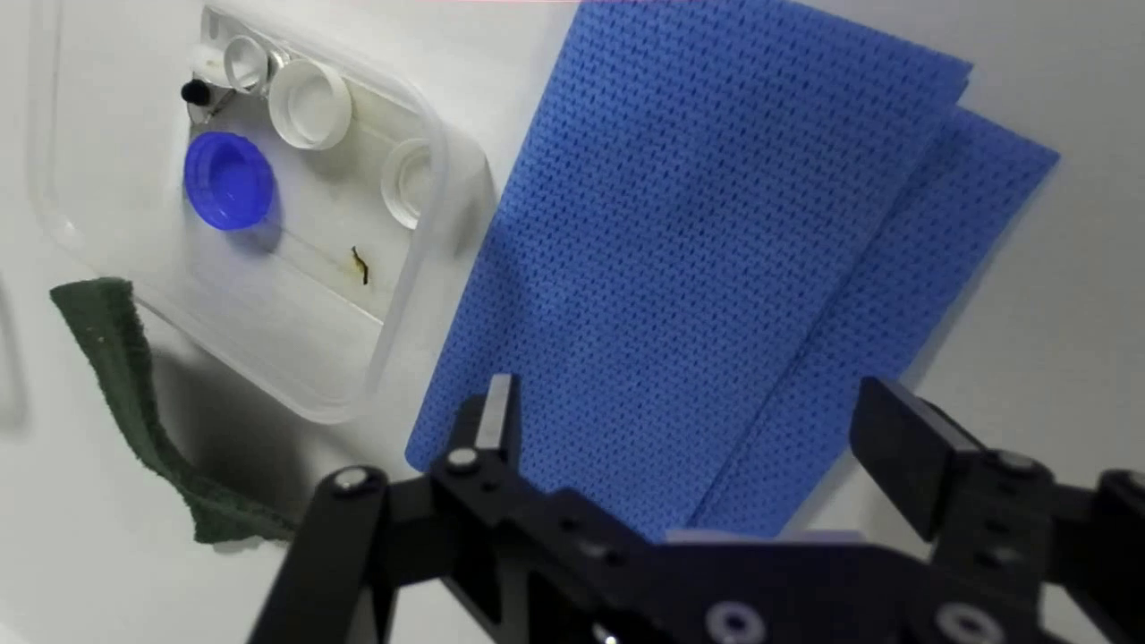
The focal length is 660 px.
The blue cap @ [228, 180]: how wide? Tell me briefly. Something like 39 millimetres.
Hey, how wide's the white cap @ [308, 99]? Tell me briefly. The white cap @ [308, 99]: about 33 millimetres.
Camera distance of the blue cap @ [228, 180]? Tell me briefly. Estimated at 275 millimetres.
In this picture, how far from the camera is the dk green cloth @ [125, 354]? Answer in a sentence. The camera is 225 millimetres from the dk green cloth @ [125, 354].
